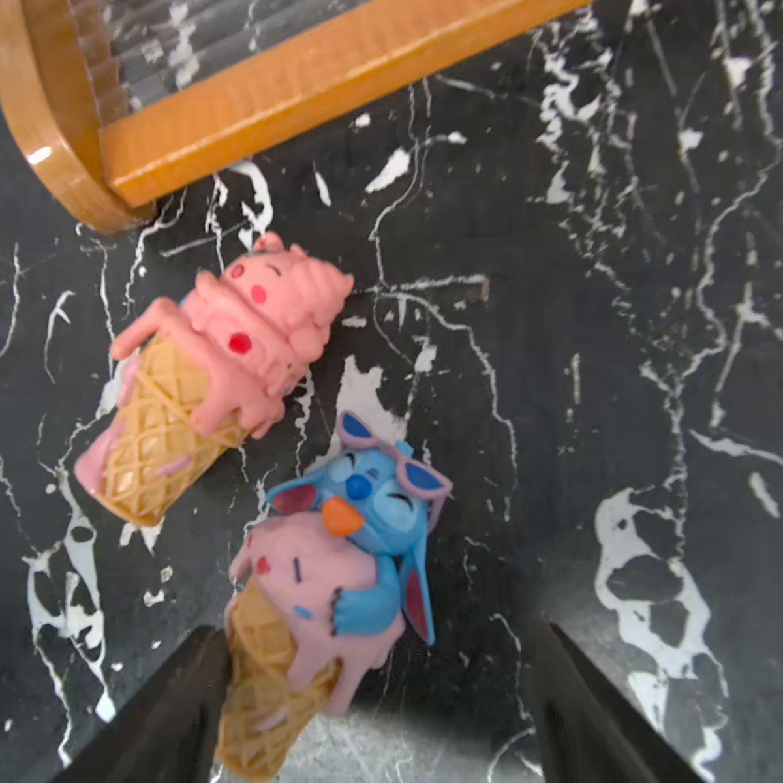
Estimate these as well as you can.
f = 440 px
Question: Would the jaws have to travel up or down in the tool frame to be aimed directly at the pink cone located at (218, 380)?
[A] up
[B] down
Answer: [A] up

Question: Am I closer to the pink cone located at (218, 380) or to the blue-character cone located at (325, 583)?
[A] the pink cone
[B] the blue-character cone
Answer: [B] the blue-character cone

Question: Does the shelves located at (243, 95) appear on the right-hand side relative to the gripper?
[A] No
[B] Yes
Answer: [A] No

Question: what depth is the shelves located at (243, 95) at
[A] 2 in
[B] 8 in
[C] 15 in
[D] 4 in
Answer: [D] 4 in

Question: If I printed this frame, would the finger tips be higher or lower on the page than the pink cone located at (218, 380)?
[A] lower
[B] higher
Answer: [A] lower

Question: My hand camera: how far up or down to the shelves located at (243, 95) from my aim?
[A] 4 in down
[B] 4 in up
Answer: [B] 4 in up

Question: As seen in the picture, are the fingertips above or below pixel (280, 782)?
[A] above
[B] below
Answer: [A] above

